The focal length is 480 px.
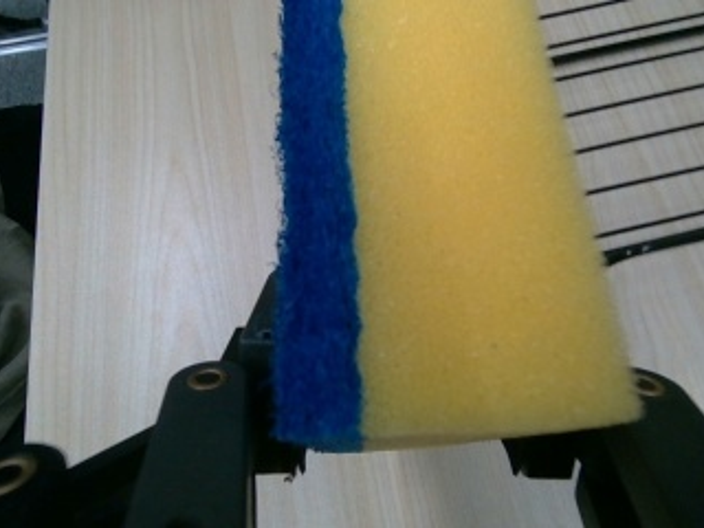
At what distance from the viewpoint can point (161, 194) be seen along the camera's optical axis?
0.762 ft

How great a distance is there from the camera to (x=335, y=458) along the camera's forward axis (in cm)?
18.6

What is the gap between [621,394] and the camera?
2.41 inches

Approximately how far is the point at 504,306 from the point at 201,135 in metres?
0.219

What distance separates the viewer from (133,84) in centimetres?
25.8

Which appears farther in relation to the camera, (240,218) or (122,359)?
(240,218)

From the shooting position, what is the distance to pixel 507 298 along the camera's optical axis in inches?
2.38

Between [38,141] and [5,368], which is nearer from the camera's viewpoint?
[5,368]

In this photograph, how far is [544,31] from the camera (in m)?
0.254

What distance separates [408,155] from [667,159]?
215 millimetres

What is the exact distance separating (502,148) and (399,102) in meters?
0.015

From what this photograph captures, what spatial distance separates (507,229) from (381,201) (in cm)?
1.7

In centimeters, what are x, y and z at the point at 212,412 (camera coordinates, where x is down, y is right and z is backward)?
(2.1, -2.0, -6.7)

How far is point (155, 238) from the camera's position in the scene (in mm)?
224

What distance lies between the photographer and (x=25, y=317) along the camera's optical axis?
309 millimetres

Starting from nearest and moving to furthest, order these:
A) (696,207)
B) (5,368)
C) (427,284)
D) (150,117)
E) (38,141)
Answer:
(427,284), (696,207), (150,117), (5,368), (38,141)

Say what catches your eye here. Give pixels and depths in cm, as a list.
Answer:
- sponge [454, 221]: 6.2 cm

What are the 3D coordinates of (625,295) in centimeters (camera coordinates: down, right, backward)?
(1.4, 11.6, -20.3)
